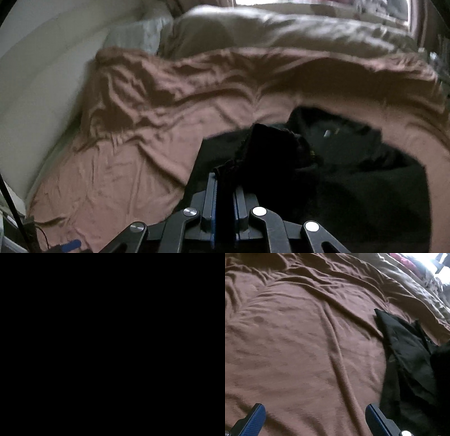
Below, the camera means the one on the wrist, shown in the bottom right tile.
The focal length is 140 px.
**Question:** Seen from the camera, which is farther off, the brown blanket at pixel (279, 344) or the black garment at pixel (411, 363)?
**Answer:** The black garment.

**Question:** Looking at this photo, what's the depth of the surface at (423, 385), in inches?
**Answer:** Approx. 10.9 inches.

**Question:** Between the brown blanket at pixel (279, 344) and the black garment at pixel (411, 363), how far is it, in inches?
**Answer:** Approx. 10.8 inches.

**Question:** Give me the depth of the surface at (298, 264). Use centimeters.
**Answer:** Approx. 42.7 centimeters.

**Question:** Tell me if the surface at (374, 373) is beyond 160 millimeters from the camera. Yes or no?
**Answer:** Yes.

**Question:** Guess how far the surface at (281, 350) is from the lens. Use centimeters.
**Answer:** Approx. 18.5 centimeters.

